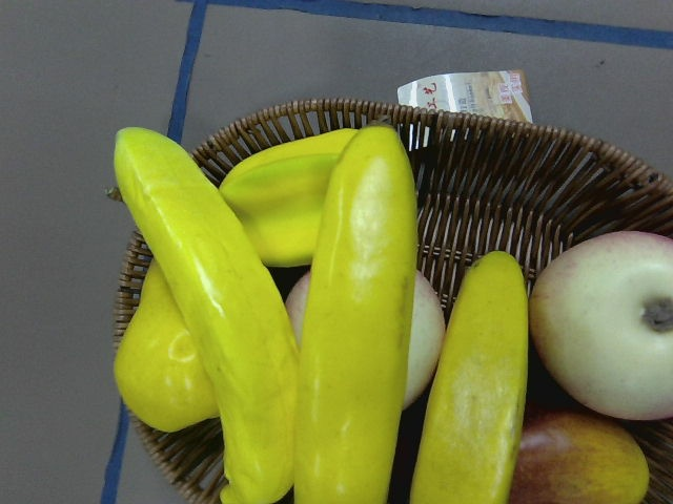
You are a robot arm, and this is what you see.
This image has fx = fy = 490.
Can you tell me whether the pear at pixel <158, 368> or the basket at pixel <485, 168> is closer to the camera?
the pear
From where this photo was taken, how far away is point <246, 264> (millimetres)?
201 mm
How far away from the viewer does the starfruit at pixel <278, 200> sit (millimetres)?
222 mm
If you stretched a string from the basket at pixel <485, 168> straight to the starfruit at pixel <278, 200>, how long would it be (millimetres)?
111 mm
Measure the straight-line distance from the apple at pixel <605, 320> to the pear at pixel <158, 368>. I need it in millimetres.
186 mm
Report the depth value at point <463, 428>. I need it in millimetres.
191 mm
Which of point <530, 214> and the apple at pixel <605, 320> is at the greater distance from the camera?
point <530, 214>
